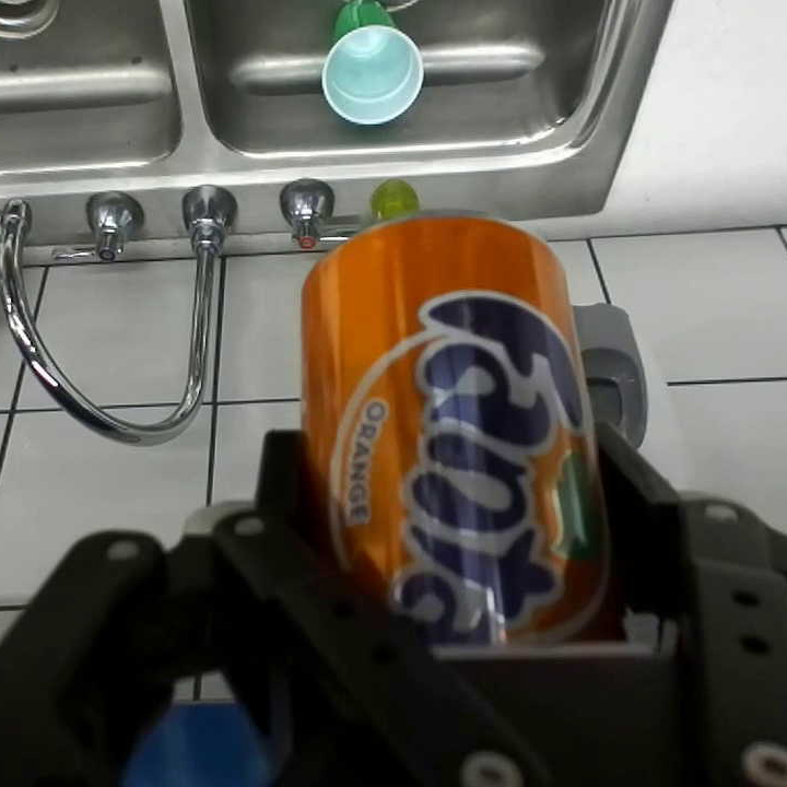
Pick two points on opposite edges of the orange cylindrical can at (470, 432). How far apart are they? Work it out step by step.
Real span ≈ 5.1 cm
Endpoints: (306, 457), (592, 414)
Apparent span = √((592 − 306)² + (457 − 414)²) = 289 px
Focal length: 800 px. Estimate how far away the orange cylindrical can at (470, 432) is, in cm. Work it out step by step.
Distance = focal length × real span / apparent span = 800 × 5.1 / 289 = 14.1 cm
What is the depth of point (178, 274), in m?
0.899
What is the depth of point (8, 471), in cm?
75.3
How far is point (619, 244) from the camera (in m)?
0.884
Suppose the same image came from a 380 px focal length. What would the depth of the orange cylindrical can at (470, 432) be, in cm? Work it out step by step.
Distance = focal length × real span / apparent span = 380 × 5.1 / 289 = 6.7 cm
